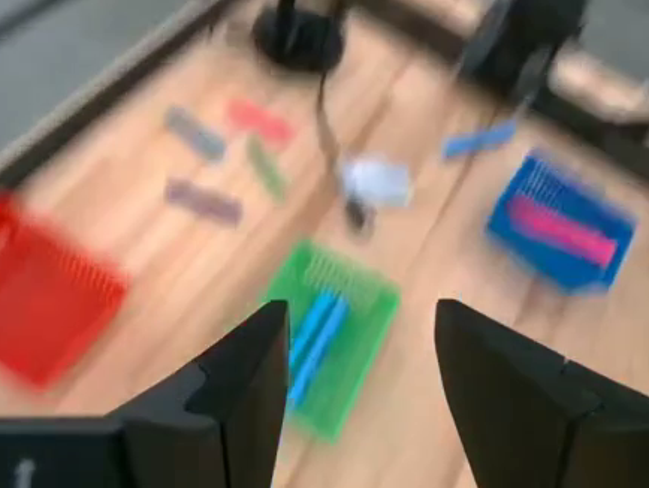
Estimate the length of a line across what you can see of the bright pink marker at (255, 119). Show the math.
Actual span ≈ 8.5 cm
Endpoints: (228, 106), (290, 137)
Span in pixels = √((290 - 228)² + (137 - 106)²) = 69 px
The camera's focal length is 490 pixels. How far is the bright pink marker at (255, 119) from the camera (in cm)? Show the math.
Distance from the camera = focal length · actual span / span in pixels = 490 · 8.5 / 69 = 60.4 cm
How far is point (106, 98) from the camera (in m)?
0.560
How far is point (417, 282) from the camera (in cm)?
54.8
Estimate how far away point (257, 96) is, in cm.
61.6
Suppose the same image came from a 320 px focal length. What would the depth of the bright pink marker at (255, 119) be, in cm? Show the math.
Distance from the camera = focal length · actual span / span in pixels = 320 · 8.5 / 69 = 39.4 cm
